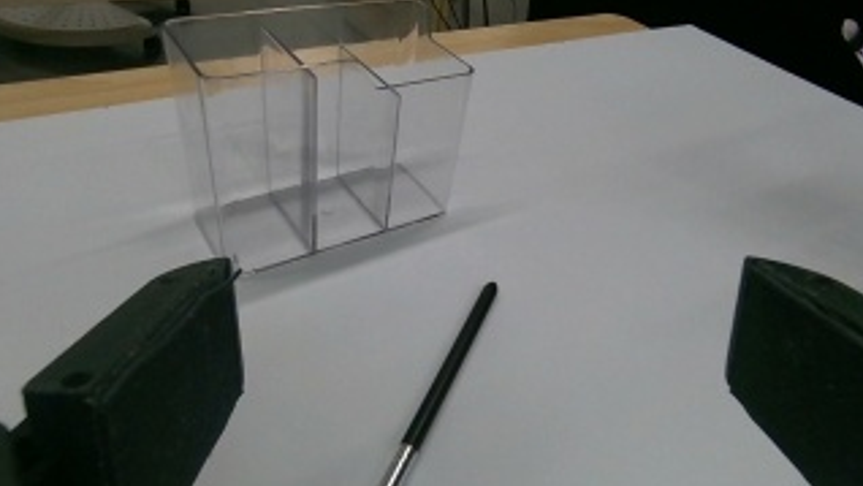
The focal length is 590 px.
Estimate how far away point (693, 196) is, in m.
0.384
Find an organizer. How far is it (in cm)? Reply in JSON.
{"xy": [321, 88], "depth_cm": 23.7}
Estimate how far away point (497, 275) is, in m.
0.302
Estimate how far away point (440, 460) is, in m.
0.220
